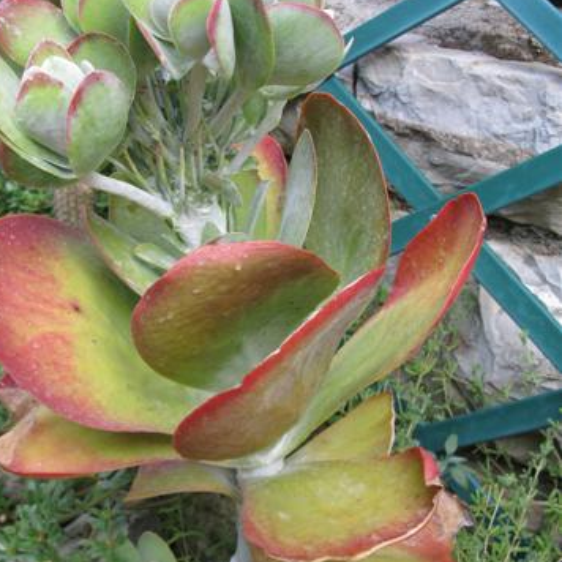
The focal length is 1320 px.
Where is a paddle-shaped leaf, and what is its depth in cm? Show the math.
Pixel: (404, 307)
Opposite edges: (294, 445), (480, 206)
Span in pixels = √((480 - 294)² + (445 - 206)²) = 303 px
Real span ≈ 18.6 cm
Distance from the camera = focal length · real span / span in pixels = 1320 · 18.6 / 303 = 81.0 cm
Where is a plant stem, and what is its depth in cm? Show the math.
Pixel: (128, 193)
Opposite edges: (87, 177), (172, 210)
Span in pixels = √((172 - 87)² + (210 - 177)²) = 91 px
Real span ≈ 5.3 cm
Distance from the camera = focal length · real span / span in pixels = 1320 · 5.3 / 91 = 76.9 cm
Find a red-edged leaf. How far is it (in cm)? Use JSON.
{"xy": [65, 327], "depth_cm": 79.1}
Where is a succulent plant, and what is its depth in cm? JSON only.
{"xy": [198, 212], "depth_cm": 81.1}
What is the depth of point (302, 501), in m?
0.780
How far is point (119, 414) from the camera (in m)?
0.778
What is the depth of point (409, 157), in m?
1.218
